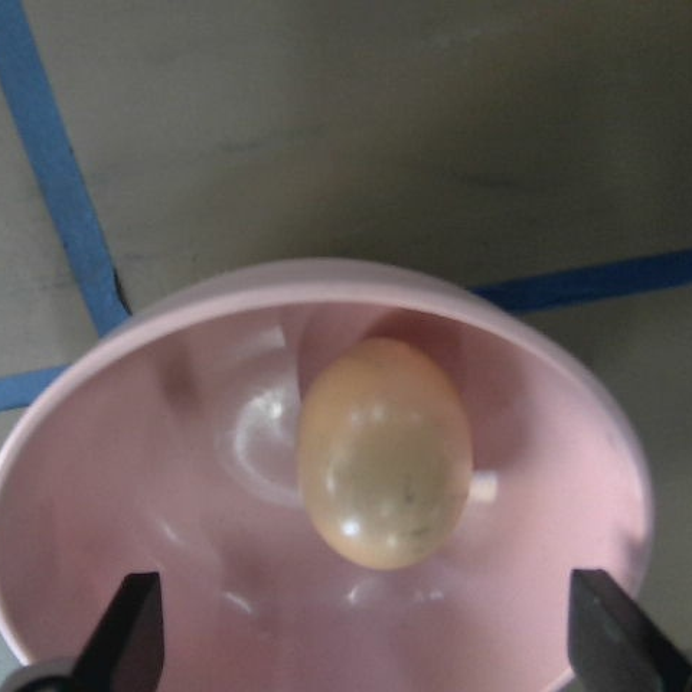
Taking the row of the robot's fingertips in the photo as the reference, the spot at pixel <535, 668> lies below it.
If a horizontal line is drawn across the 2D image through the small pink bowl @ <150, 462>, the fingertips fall below it.
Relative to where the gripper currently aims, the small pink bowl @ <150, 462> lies 5.2 cm left and 2.8 cm up.
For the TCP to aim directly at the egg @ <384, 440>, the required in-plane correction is 0.4 cm right and 3.8 cm up.
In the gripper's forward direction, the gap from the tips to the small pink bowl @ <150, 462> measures 0.9 cm.
